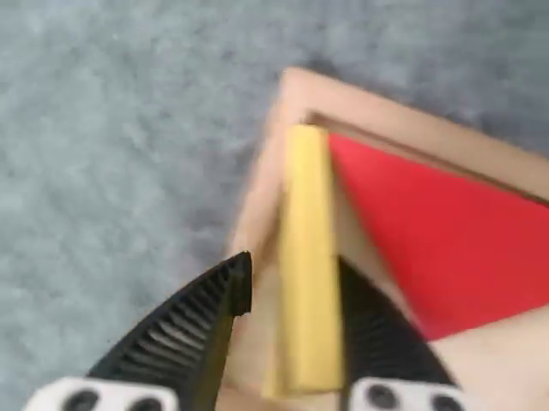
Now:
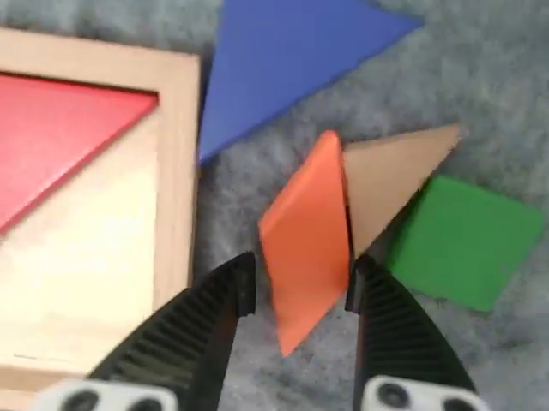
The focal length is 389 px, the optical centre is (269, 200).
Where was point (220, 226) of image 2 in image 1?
out of view
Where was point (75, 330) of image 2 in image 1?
out of view
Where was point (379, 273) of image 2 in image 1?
on the gripper
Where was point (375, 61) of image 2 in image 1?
out of view
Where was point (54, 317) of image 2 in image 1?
out of view
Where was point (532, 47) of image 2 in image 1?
out of view
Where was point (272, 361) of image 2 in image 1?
out of view
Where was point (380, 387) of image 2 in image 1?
on the gripper
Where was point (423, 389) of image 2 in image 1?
on the gripper
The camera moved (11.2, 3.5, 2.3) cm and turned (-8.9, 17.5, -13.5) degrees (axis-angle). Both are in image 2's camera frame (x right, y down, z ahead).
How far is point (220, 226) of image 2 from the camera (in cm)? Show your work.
Match in image 1: out of view, so can't triangulate
Estimated depth ≈ 11.9 cm
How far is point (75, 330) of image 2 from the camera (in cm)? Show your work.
Match in image 1: out of view, so can't triangulate
Estimated depth ≈ 12.8 cm
